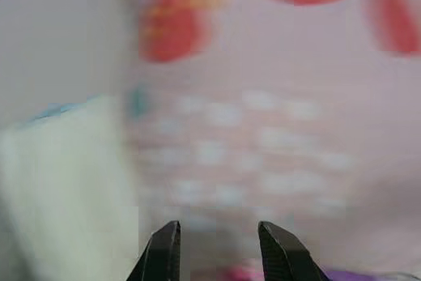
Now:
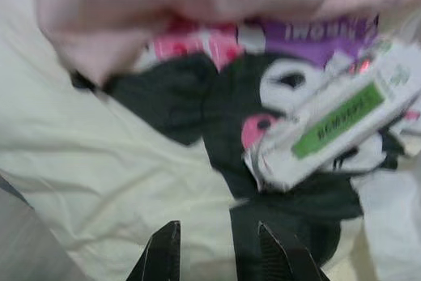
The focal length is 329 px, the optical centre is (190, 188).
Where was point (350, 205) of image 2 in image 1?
out of view
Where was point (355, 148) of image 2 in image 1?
out of view
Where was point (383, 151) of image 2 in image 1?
out of view
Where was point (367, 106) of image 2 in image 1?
out of view
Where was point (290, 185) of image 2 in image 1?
out of view
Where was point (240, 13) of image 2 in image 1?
out of view
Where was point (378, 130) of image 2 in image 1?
out of view
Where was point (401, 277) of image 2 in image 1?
out of view
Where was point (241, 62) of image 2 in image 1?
out of view
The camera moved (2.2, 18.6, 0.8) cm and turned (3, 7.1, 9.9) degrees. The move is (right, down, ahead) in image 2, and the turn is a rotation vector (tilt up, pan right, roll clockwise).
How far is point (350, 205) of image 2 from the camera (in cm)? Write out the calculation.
Same point in image 1: out of view, so can't triangulate
Depth by eye ≈ 19.2 cm
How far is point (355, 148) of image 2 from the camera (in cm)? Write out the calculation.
Same point in image 1: out of view, so can't triangulate
Depth by eye ≈ 22.1 cm
